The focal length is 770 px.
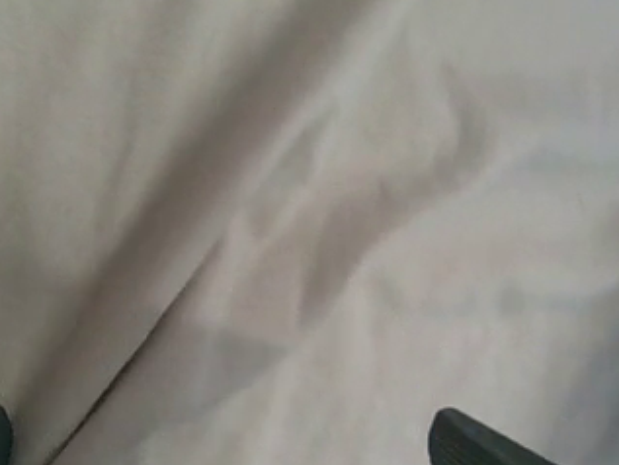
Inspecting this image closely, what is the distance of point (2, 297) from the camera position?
135 millimetres

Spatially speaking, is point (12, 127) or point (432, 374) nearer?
point (12, 127)

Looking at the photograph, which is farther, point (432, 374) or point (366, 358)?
point (432, 374)

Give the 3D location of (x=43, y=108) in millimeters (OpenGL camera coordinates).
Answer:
(-46, 21, -132)

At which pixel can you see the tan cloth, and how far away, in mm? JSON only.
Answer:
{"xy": [252, 249], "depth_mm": 172}

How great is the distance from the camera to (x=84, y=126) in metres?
0.138

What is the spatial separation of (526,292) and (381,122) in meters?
0.095

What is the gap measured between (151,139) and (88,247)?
0.94 inches

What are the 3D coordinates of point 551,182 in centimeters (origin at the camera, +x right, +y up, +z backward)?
(7.2, 1.4, -24.3)

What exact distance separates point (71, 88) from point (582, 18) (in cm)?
15.3

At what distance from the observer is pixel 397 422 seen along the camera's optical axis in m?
0.228

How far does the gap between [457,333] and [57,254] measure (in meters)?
0.134

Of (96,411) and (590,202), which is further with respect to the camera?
(590,202)

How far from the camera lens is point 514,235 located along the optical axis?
239 millimetres

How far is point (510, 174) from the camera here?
8.99 inches

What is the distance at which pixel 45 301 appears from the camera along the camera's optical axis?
141 mm

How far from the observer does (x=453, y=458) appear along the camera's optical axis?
0.134m

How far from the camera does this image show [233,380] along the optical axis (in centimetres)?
17.9
